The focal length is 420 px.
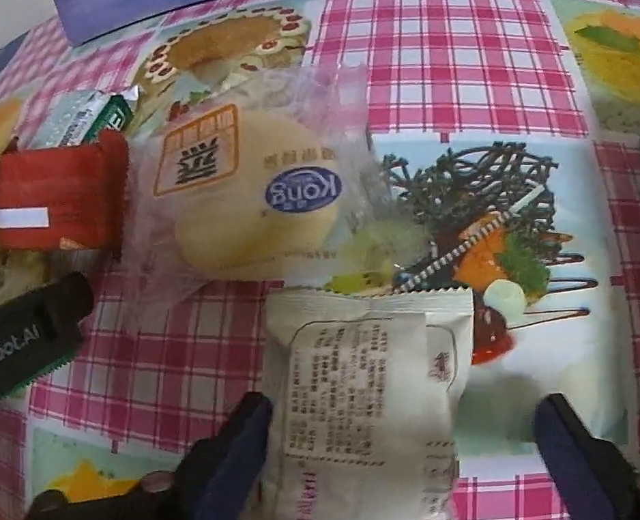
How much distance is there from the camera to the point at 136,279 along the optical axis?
160 mm

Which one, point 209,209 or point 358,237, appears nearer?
point 209,209

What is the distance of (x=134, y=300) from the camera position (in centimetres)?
15.7

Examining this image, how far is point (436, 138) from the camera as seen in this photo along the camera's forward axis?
0.15 meters

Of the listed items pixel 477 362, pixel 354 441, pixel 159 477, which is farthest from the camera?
pixel 477 362

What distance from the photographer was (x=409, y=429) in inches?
3.67

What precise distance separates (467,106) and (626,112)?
7.4 cm

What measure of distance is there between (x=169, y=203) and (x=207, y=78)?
0.12 metres

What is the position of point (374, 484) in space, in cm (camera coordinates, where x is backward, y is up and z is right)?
(-9.0, -5.4, 1.1)

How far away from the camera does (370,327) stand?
0.357 feet

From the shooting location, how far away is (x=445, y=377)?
0.326 ft

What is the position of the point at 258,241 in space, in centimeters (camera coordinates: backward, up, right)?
(-10.9, 0.5, -1.6)

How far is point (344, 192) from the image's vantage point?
6.01 inches

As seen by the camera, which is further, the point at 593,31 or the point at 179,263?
the point at 593,31

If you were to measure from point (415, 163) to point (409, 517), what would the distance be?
0.389 feet

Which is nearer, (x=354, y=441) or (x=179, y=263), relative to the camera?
(x=354, y=441)

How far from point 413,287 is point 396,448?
0.180 ft

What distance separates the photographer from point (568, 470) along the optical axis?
7.5cm

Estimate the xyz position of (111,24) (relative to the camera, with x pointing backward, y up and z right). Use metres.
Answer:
(-0.261, 0.181, -0.171)

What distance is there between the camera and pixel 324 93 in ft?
0.57

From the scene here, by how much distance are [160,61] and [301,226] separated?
0.613 ft

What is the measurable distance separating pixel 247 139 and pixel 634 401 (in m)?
0.14

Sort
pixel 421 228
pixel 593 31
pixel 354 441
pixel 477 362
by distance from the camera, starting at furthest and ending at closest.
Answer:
pixel 593 31 > pixel 421 228 > pixel 477 362 > pixel 354 441
